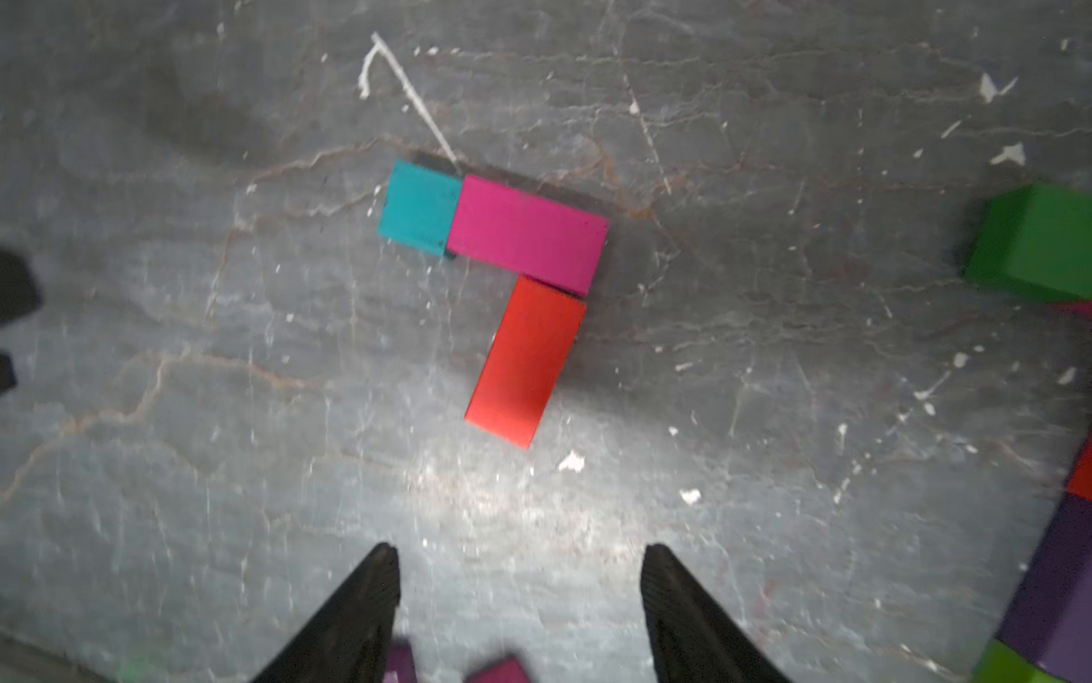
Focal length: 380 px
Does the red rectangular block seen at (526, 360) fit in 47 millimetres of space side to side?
yes
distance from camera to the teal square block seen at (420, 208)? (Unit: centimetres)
~15.7 centimetres
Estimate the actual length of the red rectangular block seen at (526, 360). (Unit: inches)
~2.4 inches
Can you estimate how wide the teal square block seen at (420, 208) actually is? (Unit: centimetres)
~2.9 centimetres
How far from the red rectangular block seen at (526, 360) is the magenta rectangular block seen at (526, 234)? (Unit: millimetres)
~47 millimetres
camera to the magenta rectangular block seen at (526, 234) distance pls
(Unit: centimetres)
~15.2 centimetres
